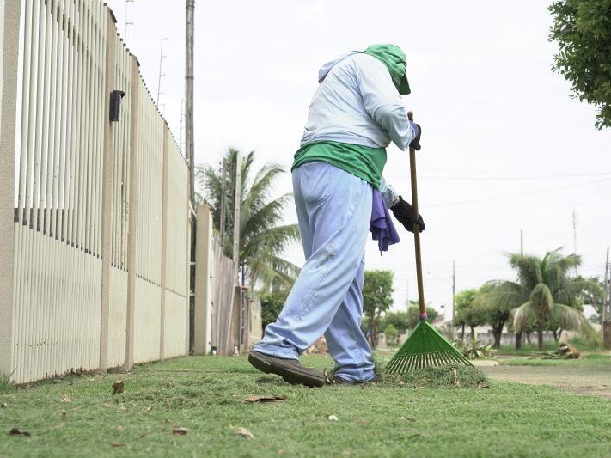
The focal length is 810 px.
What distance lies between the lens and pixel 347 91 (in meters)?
4.74

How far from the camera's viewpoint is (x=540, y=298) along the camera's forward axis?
3777cm

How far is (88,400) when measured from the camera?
320 centimetres

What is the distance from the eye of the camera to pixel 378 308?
7172 cm

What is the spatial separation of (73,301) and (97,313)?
808 mm

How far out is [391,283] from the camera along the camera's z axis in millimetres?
72827

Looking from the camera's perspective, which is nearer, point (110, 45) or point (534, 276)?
point (110, 45)

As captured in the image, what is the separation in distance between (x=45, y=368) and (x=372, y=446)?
323 cm

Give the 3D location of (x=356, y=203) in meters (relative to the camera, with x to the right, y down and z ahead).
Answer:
(0.28, -0.14, 4.51)

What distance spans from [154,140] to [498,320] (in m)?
48.4

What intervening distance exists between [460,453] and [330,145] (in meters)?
2.72

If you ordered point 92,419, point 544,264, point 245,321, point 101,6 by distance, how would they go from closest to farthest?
point 92,419 < point 101,6 < point 245,321 < point 544,264

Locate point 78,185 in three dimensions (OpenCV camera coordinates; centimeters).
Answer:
(-161, -31, 578)

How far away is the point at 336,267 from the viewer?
436cm

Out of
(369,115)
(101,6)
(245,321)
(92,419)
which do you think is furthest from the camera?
(245,321)

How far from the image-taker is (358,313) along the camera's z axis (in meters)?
4.85

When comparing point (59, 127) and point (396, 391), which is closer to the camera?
point (396, 391)

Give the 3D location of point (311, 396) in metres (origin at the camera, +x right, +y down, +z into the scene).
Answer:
(0.03, 0.73, 3.51)

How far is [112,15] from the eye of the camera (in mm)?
7038

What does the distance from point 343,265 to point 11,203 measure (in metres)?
1.77

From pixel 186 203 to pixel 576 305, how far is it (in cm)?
3020

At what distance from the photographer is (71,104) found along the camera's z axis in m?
5.59

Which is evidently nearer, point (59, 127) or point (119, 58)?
point (59, 127)
